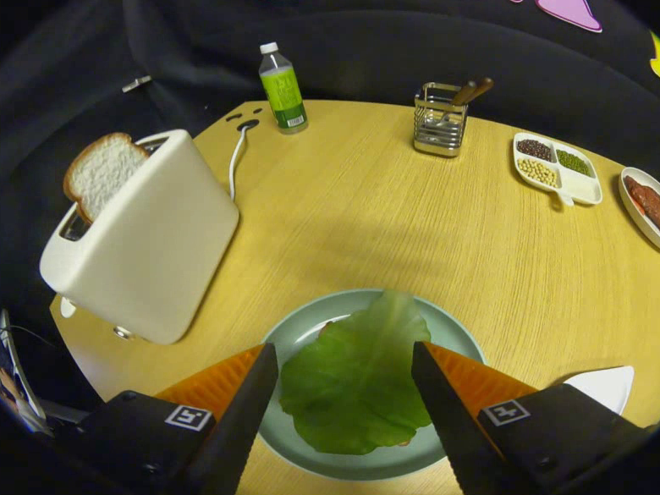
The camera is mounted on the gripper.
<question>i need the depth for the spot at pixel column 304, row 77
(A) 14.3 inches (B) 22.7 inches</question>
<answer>B</answer>
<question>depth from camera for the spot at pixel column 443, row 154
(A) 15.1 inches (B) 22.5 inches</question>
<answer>A</answer>
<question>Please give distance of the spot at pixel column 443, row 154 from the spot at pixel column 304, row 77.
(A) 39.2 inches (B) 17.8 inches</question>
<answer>B</answer>
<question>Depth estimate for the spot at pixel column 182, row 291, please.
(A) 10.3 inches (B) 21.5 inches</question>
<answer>A</answer>
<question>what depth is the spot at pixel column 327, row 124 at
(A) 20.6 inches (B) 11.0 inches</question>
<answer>A</answer>
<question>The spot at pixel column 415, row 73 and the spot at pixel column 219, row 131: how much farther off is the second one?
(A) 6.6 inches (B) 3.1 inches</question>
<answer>A</answer>
